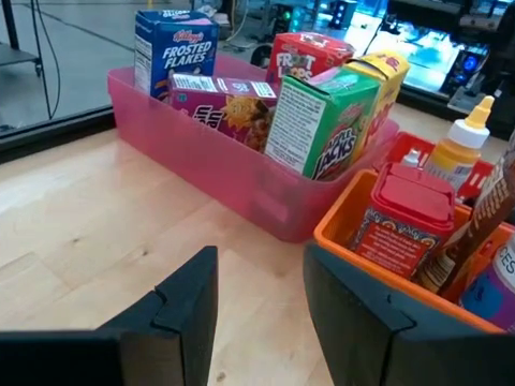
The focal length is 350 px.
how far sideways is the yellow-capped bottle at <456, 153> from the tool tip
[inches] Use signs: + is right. 7.1
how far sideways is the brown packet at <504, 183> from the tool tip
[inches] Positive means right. 5.2
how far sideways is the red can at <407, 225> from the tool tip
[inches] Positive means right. 3.6
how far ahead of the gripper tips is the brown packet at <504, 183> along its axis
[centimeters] 7.1
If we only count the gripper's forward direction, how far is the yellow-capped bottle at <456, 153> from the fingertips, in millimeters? 187
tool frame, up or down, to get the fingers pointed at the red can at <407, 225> down
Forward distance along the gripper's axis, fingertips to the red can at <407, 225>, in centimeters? 8.0
